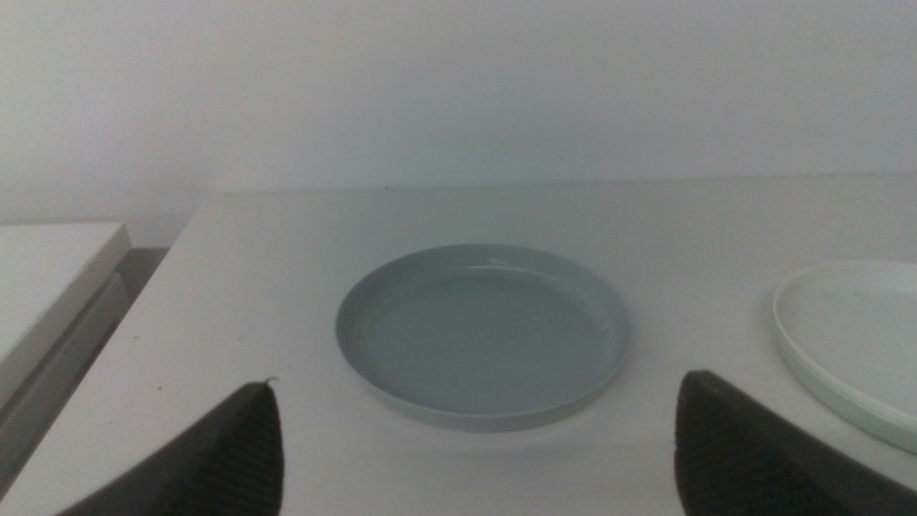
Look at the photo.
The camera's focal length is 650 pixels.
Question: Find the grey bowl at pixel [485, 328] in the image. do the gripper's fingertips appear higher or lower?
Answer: The gripper's fingertips are lower in the image.

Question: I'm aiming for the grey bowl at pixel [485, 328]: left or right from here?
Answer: Should be right.

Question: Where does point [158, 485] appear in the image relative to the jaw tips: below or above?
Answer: In the image, point [158, 485] is below the jaw tips.

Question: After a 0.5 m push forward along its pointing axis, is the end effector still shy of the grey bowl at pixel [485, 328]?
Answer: No.

